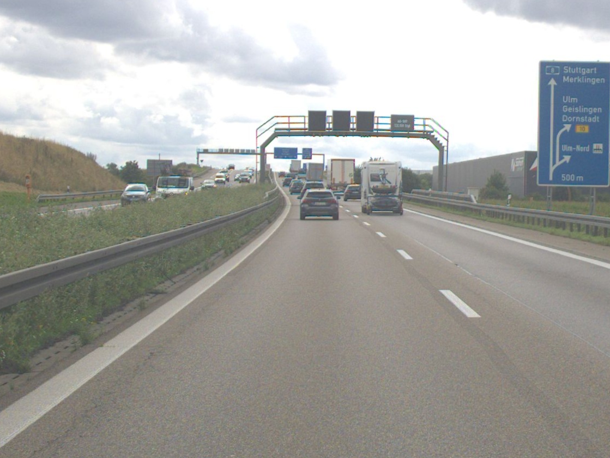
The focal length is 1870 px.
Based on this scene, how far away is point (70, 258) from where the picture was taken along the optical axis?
2056cm

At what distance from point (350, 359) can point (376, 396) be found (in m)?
2.99

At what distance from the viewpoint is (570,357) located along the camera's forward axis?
1711 centimetres

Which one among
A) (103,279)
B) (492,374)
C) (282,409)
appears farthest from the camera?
(103,279)

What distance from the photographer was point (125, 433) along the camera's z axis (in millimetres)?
11785

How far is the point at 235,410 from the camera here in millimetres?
13047

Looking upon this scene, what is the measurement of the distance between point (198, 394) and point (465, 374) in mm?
2578

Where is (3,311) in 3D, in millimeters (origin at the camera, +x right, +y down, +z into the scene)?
(-2504, 679, 15608)

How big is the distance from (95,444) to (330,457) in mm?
1558

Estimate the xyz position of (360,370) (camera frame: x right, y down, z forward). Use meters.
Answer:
(0.47, 1.19, 15.78)

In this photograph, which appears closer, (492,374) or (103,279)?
(492,374)

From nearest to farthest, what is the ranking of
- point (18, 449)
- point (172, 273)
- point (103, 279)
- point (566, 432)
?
point (18, 449)
point (566, 432)
point (103, 279)
point (172, 273)

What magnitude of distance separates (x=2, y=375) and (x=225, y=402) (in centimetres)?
244

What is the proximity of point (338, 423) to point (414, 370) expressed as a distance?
356 cm

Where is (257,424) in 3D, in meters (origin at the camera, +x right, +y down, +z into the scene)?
(-0.32, 1.27, 12.28)

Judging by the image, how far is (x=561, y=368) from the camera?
1604 cm

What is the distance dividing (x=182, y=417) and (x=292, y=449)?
1807 millimetres

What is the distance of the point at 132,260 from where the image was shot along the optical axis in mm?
24787

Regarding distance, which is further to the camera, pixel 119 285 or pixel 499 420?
pixel 119 285

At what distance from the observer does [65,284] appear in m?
19.3

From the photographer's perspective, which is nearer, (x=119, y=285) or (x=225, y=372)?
(x=225, y=372)

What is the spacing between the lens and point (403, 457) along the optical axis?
35.1 ft

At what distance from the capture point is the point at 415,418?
1258 centimetres
